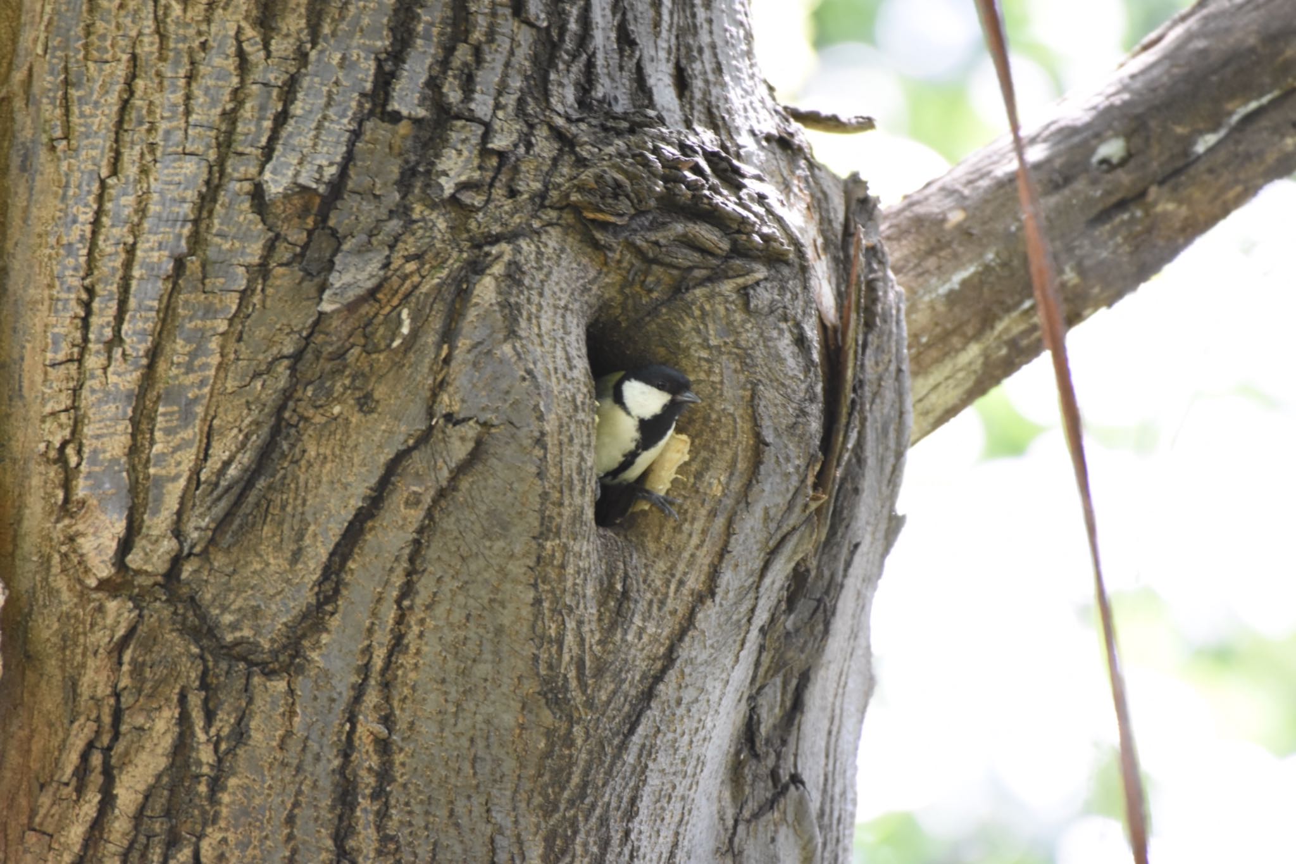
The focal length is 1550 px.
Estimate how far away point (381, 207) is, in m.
0.432
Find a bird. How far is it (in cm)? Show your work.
Location: (638, 425)
Edges: (621, 486), (654, 364)
Size in pixels = sqrt((654 - 621)**2 + (486 - 364)**2) = 126 px
True size ~ 4.6 cm
Depth = focal length * true size / size in pixels = 1550 * 4.6 / 126 = 56.6 cm
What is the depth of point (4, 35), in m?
0.443
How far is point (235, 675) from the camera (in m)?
0.419
